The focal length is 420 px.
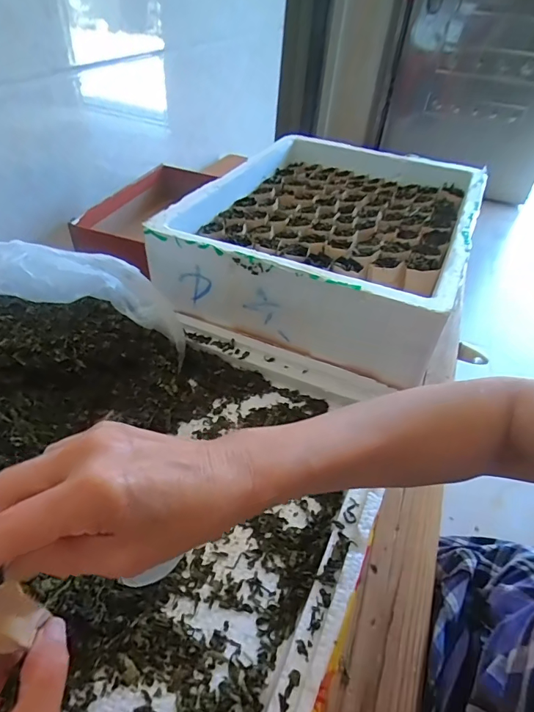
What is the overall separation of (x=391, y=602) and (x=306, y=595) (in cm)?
8.7

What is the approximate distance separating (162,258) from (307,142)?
0.462 m

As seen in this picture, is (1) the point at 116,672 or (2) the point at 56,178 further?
(2) the point at 56,178

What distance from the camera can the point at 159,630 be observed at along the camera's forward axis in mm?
321

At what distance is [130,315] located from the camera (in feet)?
1.537

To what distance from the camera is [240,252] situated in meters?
0.472

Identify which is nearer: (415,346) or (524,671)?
(524,671)

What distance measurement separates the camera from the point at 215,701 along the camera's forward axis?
11.62 inches

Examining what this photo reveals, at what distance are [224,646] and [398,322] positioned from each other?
0.326 m

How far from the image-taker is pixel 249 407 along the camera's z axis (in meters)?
0.491

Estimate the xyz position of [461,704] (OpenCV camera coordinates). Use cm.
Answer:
(13.5, 24.1, 29.3)

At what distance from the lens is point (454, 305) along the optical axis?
417 mm

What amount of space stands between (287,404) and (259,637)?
0.778 feet

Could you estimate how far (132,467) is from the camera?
0.192 metres

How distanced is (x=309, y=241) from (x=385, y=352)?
0.678 feet

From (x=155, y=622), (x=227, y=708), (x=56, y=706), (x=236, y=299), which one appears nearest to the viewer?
(x=56, y=706)

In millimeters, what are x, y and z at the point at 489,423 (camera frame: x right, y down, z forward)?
(152, 46, 288)

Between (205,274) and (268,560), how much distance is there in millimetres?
317

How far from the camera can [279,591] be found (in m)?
0.350

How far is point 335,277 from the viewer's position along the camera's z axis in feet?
1.458

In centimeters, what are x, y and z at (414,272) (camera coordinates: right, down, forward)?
(18.7, -10.5, 53.4)

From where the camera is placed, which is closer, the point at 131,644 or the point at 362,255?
the point at 131,644

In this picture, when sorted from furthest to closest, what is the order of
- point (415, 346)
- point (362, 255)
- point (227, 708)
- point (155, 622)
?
1. point (362, 255)
2. point (415, 346)
3. point (155, 622)
4. point (227, 708)
